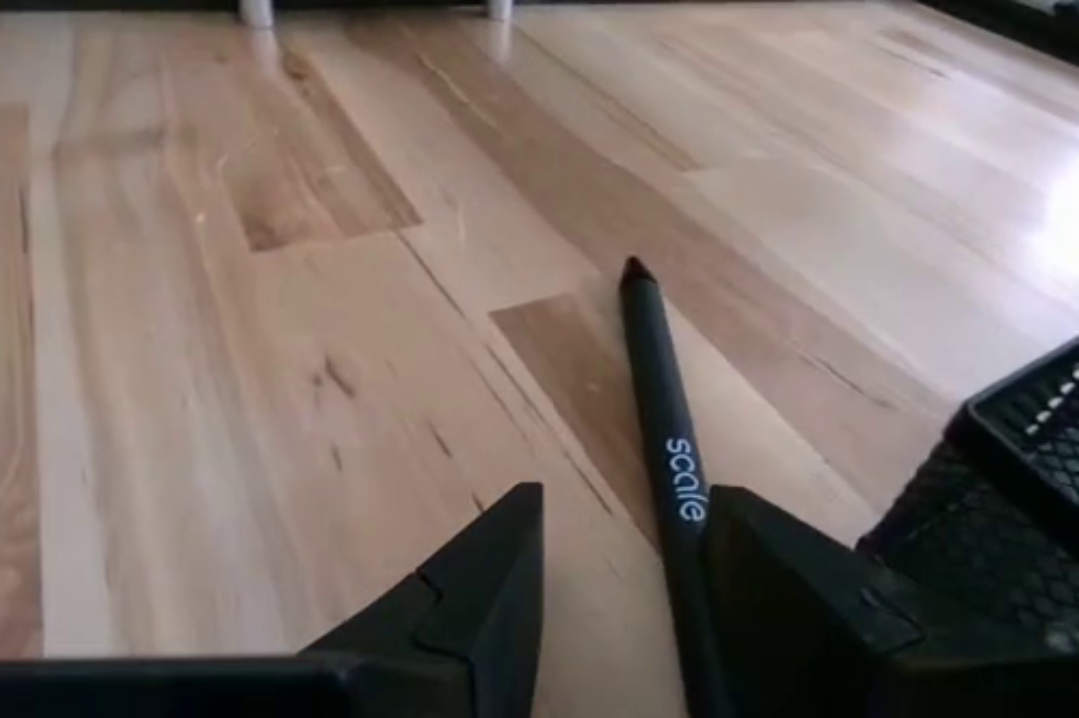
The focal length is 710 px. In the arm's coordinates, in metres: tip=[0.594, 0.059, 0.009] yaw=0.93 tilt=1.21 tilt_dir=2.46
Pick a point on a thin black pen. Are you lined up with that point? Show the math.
Thin black pen: at (667, 466)
Going straight down, the gripper lands at: (621, 559)
Offset right in the picture: about 0.009 m
Offset up in the picture: about 0.017 m
Picture right, in the arm's axes = (cos(yaw), sin(yaw)) = (cos(0.93), sin(0.93)) = (0.598, 0.802)
Picture up, in the arm's axes = (-sin(yaw), cos(yaw)) = (-0.802, 0.598)
Move = offset right * picture right + offset up * picture up = 0.009 * (0.598, 0.802) + 0.017 * (-0.802, 0.598) = (-0.008, 0.017) m
Target = tip + move = (0.594, 0.059) + (-0.008, 0.017) = (0.586, 0.076) m
Distance to move = sqrt((-0.008)^2 + 0.017^2) = 0.019 m
Lined up (within 0.02 m)? 0.019 < 0.02, so yes
